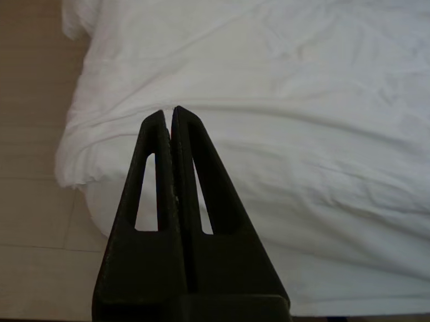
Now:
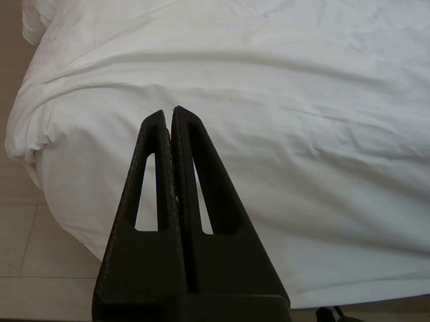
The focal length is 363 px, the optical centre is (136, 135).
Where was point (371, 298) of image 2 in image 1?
[375, 312]
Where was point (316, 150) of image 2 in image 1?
[333, 202]
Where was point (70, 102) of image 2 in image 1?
[112, 149]
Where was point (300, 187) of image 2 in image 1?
[316, 227]
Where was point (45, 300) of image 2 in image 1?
[86, 271]
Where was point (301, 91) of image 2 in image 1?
[324, 146]
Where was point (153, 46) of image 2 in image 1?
[187, 94]
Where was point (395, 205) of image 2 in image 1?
[405, 245]
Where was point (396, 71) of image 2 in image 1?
[421, 130]
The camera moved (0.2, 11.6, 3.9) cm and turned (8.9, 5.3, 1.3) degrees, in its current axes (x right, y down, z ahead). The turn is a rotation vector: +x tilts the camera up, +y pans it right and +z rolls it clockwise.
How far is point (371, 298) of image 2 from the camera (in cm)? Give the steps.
Same point in image 1: (375, 312)
Lens distortion: too large to triangulate
Estimated depth: about 46.2 cm
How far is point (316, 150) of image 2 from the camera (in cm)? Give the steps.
Same point in image 1: (333, 202)
Lens distortion: small
Without the rotation = (333, 202) rotated by (-8.9, -5.3, -1.3) degrees = (300, 254)
Disparity in y = 254 - 150 = 104 px
Pixels from centre = 254 - 135 = 119 px
Depth = (focal length * move down - pixels from centre * move ahead) / disparity = (363 * 11.6 - 119 * 3.9) / 104 = (4210.8 - 464.1) / 104 = 3746.7 / 104 = 36.0 cm
